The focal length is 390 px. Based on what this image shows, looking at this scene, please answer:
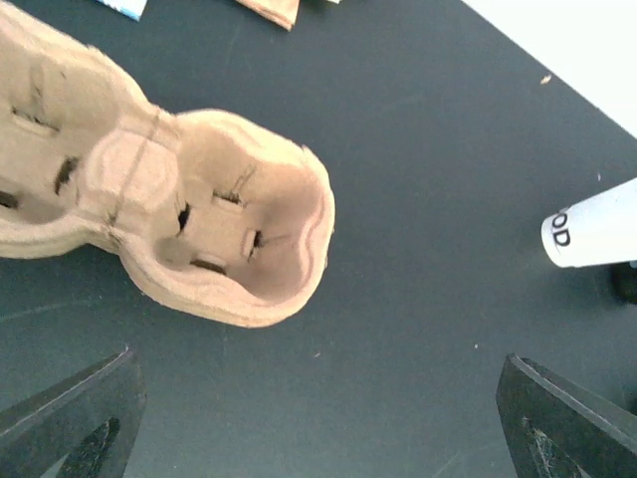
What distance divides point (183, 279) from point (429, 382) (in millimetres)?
219

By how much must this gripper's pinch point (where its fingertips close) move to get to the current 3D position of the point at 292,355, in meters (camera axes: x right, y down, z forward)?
(-0.019, 0.042, 0.162)

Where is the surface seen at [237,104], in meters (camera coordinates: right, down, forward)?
(-0.061, -0.102, 0.288)

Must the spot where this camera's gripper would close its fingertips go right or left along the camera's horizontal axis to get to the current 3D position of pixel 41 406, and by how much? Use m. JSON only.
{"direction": "left", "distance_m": 0.047}

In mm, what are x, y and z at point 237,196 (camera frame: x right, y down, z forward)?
(-51, -28, 243)

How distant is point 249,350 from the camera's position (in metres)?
0.244

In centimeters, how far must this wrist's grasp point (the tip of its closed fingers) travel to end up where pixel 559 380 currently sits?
5.1

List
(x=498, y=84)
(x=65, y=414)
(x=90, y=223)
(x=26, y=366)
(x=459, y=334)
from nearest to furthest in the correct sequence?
(x=65, y=414) → (x=90, y=223) → (x=26, y=366) → (x=459, y=334) → (x=498, y=84)

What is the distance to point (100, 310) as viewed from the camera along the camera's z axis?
20.9cm

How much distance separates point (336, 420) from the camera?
26.0 cm

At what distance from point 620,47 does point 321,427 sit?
2.203ft

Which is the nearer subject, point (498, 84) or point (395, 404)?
point (395, 404)

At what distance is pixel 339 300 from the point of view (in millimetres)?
287

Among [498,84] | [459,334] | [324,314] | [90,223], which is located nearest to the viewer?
[90,223]

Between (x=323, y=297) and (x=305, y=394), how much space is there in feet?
0.219

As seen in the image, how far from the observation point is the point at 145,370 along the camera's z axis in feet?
0.698

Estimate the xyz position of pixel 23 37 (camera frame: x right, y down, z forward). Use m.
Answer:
(-0.130, -0.089, 0.169)

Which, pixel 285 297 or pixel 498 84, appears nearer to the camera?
pixel 285 297

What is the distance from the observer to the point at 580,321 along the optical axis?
0.438 metres

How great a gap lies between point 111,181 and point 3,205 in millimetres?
60

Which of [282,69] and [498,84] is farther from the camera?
[498,84]

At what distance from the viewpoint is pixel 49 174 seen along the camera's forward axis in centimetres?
19.6

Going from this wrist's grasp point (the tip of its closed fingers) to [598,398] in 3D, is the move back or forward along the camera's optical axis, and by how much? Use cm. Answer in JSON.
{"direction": "back", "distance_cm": 2.7}

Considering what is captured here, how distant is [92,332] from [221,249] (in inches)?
3.18

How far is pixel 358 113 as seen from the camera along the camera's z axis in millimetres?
349

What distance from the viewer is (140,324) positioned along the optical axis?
0.217 m

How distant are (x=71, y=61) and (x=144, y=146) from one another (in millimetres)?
50
